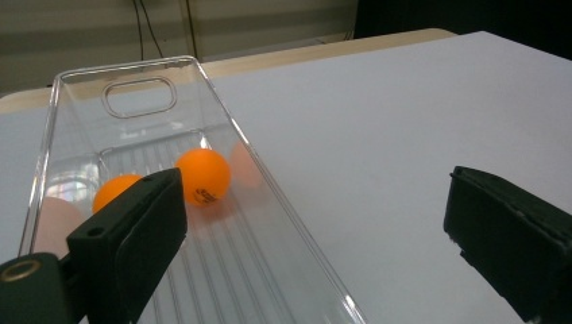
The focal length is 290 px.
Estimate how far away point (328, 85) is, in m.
0.37
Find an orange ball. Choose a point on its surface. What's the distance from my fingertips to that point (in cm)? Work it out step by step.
Where the fingertips would meet: at (311, 181), depth ≈ 11.4 cm
Orange ball: at (203, 166), depth ≈ 19.4 cm
Forward = object depth - fingertip depth = 19.4 - 11.4 = 8.0 cm
Right of the fingertips ≈ -6.5 cm
Down from the fingertips ≈ -0.5 cm
Straight-line distance = √(forward² + right² + down²) = √(8.0² + (-6.5)² + (-0.5)²) = 10.3 cm
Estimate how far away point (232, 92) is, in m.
0.35
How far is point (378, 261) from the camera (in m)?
0.19
